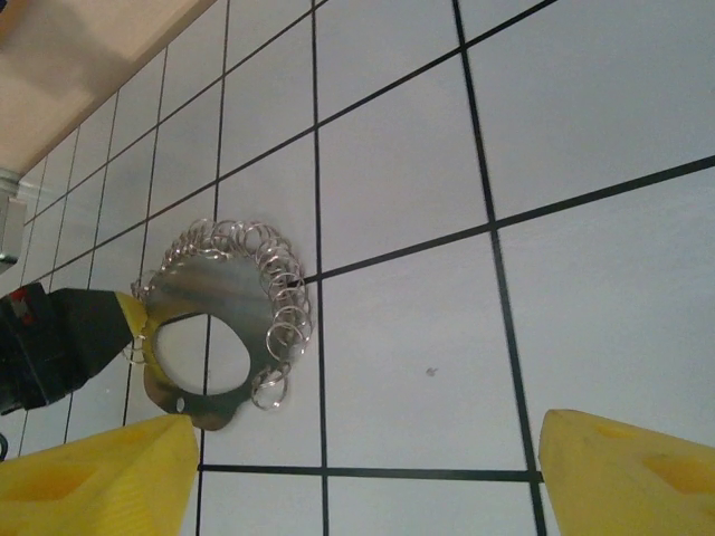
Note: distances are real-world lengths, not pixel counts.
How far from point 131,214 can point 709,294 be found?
428mm

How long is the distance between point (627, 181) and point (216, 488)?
262mm

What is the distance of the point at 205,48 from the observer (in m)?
0.40

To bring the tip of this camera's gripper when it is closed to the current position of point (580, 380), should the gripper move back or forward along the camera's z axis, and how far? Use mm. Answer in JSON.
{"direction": "forward", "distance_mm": 65}

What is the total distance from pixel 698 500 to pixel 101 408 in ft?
1.33

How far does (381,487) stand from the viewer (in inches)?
7.67

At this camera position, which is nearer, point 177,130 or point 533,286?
point 533,286

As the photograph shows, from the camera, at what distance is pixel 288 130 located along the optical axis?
296mm

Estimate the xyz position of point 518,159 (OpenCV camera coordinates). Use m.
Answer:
(0.071, -0.050, 0.192)

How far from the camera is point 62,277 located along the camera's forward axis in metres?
0.48

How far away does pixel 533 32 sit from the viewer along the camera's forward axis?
202 millimetres

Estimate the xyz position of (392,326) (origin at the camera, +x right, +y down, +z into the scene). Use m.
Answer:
(0.017, 0.026, 0.211)

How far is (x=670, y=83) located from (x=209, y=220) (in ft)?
0.92

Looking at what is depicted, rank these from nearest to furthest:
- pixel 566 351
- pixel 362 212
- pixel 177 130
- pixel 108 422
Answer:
pixel 566 351
pixel 362 212
pixel 108 422
pixel 177 130

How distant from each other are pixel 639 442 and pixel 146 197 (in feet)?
1.36

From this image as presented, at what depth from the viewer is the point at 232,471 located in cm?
25.2

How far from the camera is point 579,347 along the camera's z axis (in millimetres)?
160

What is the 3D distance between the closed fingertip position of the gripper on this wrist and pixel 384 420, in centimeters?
11.4

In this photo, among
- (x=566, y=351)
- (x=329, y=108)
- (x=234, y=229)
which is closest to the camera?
(x=566, y=351)

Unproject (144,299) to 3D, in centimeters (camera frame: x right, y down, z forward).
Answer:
(-17.1, 2.2, 35.3)

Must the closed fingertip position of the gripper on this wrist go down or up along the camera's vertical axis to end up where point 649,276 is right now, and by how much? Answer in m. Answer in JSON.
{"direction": "up", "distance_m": 0.033}

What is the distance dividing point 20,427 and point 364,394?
1.436 feet

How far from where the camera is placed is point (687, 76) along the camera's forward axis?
160 mm

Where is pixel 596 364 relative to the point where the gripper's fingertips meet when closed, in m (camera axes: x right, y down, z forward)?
(0.083, -0.002, 0.063)

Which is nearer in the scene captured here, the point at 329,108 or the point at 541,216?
the point at 541,216

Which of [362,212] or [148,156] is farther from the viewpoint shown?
[148,156]

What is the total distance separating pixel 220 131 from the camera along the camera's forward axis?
349 mm
